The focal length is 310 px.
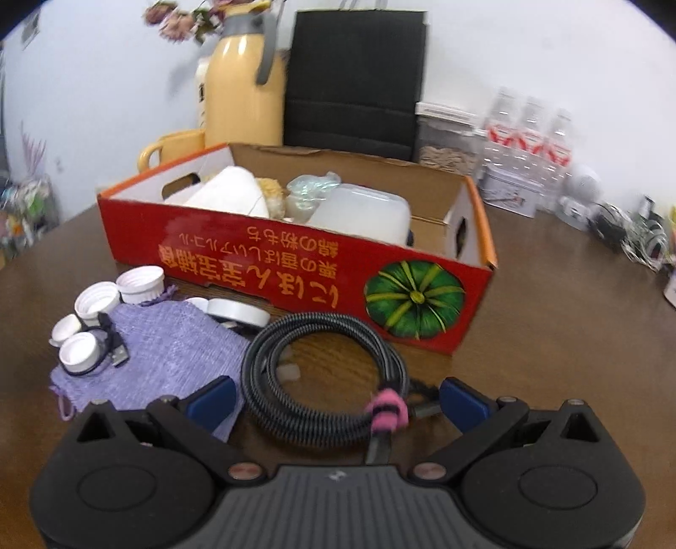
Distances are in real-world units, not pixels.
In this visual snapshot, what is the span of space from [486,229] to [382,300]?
0.296ft

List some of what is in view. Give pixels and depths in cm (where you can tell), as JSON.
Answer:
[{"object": "coiled braided cable", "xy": [325, 375]}, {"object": "red cardboard box", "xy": [295, 270], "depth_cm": 19.4}]

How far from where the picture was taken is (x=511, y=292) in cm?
27.0

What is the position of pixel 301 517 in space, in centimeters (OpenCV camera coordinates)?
(-0.6, 3.5, 4.3)

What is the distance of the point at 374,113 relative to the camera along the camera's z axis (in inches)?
18.73

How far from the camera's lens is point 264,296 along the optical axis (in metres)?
0.217

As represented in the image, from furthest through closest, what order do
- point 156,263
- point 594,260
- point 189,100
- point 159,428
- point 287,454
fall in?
1. point 189,100
2. point 594,260
3. point 156,263
4. point 287,454
5. point 159,428

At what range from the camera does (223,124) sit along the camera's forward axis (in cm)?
42.2

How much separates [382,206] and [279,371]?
0.425ft

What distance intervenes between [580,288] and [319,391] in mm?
335

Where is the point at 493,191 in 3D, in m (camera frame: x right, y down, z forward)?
(0.265, -0.193, 0.465)

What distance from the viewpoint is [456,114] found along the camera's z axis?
1.302 feet

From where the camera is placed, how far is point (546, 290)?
282 millimetres

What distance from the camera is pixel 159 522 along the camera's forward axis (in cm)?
3.6

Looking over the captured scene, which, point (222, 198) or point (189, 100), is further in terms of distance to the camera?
point (189, 100)

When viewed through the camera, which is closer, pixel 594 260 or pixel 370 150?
pixel 594 260

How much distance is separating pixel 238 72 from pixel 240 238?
37.3 cm

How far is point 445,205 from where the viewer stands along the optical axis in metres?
0.352
